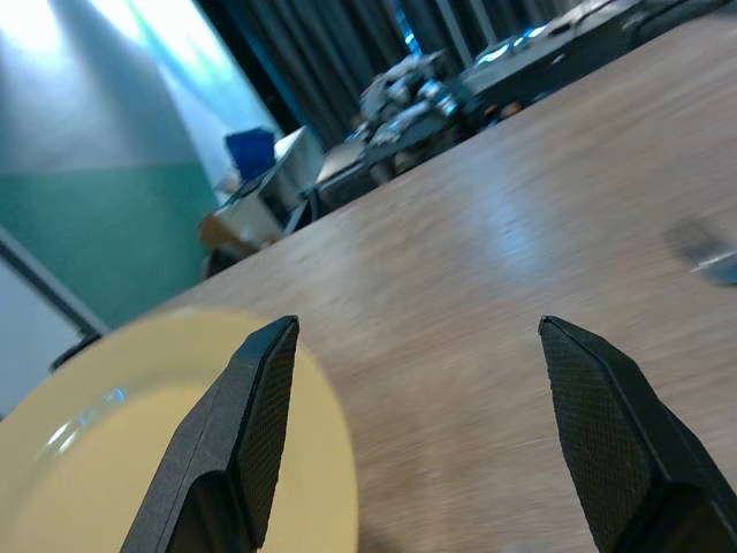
Measured from the camera, pixel <445, 296> is 37 centimetres away.
Between pixel <31, 495> and pixel <327, 293>, the one more in the foreground is pixel <31, 495>.
Pixel <410, 484> appears at a camera distance of 24 centimetres.
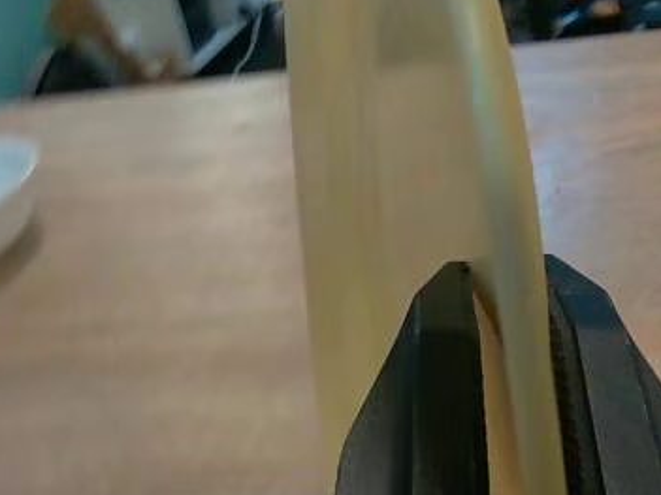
Measured from the camera, pixel <125, 484> is 30 centimetres away.
Between pixel <554, 202> and pixel <582, 317>, the one more in the foreground is pixel <582, 317>.
Pixel <183, 405> appears at a camera distance of 33 centimetres.
